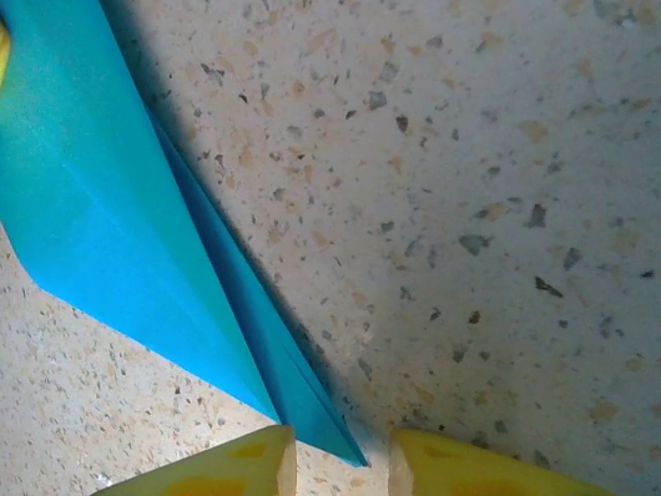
Compute the depth of point [544, 34] in camera coordinates.
=> 2.4 in.
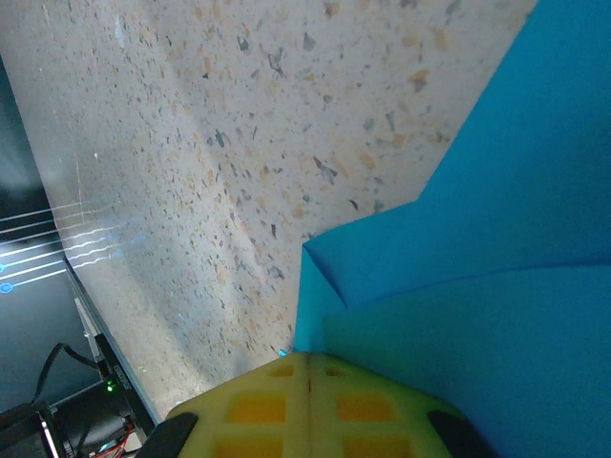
Compute the depth of point [401, 138] in camera coordinates.
=> 2.2 in.
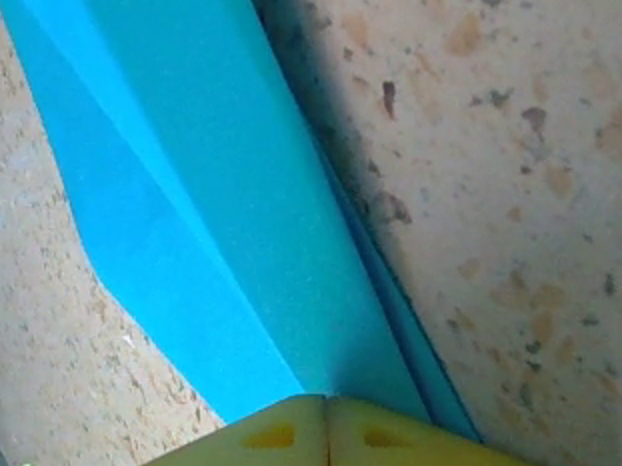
Compute the depth of point [331, 211] in camera coordinates.
=> 3.3 in.
